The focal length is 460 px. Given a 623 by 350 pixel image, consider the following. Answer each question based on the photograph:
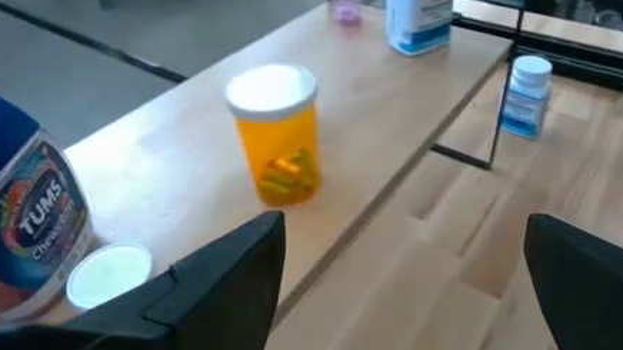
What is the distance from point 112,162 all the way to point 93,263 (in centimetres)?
15.7

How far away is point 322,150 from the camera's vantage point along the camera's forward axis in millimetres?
288

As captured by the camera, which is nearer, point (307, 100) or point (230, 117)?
point (307, 100)

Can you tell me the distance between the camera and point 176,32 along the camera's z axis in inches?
111.94

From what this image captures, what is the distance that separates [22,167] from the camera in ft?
0.65

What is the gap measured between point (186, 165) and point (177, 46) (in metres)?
2.59

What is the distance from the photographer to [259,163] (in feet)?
0.81

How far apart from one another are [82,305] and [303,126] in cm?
12.2

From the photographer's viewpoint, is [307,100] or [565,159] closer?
[307,100]

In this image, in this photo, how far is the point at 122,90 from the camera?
2.36 metres

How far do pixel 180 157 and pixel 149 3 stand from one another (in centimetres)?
329.8

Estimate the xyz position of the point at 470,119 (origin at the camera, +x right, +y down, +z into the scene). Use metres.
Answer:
(0.193, -0.068, 0.540)

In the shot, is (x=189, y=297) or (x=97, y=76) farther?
(x=97, y=76)

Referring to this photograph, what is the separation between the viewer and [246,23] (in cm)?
285.4

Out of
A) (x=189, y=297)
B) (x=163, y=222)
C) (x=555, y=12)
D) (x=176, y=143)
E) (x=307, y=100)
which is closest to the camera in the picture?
(x=189, y=297)

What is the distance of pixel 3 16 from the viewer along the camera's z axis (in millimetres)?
3270

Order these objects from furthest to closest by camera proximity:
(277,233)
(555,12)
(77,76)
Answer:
(77,76) > (555,12) > (277,233)

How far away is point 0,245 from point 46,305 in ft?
0.13

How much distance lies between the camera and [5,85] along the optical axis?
2516 millimetres

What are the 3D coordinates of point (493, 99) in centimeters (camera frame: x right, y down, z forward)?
(23.3, -9.7, 56.6)

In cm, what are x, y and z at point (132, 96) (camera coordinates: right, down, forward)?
(-84.5, -37.8, 231.4)

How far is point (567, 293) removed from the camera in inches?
3.31

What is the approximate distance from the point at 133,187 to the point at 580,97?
0.53 m
